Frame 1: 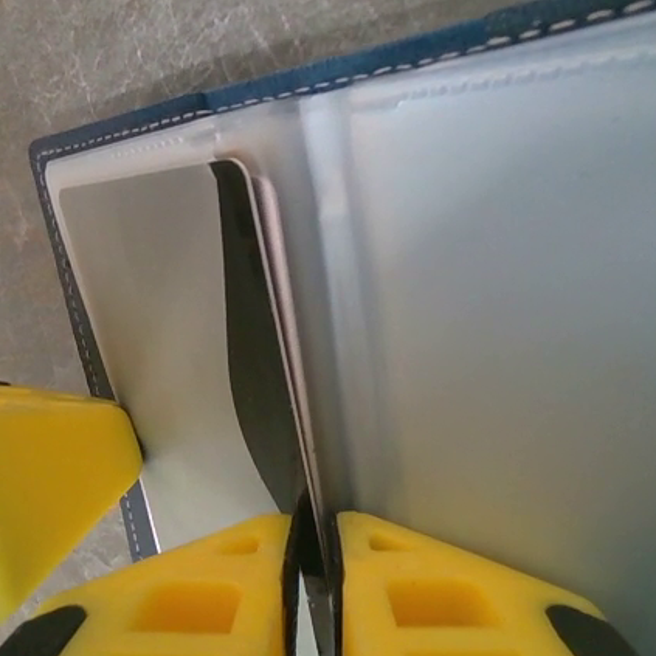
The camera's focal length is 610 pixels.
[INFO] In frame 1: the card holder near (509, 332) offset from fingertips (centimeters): 2.1 right; 4.1 up; 0.9 back
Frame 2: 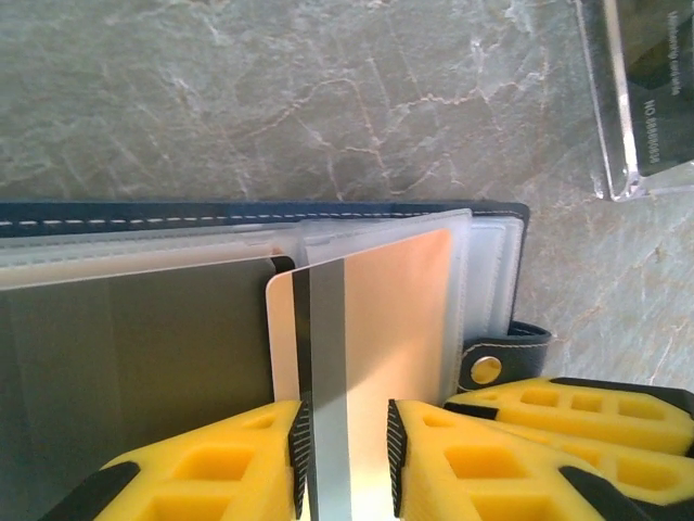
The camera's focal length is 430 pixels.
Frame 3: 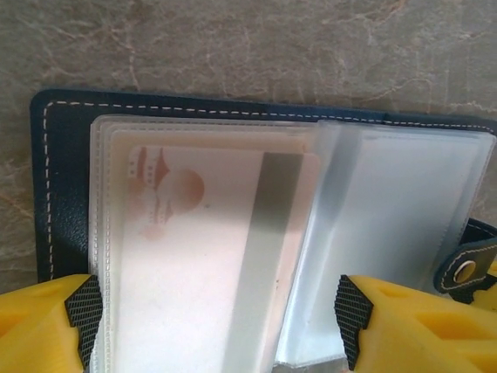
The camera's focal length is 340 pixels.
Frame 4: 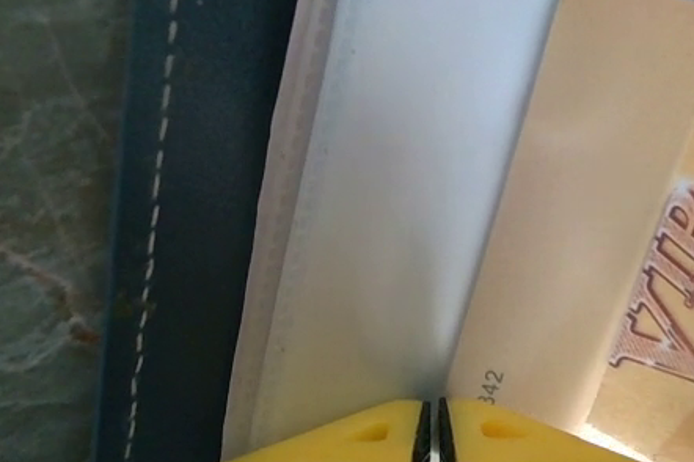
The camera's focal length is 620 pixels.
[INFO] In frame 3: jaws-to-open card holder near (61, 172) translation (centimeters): 3.8 left; 3.4 up; 0.4 forward
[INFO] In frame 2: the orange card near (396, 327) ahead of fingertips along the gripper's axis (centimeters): 2.0
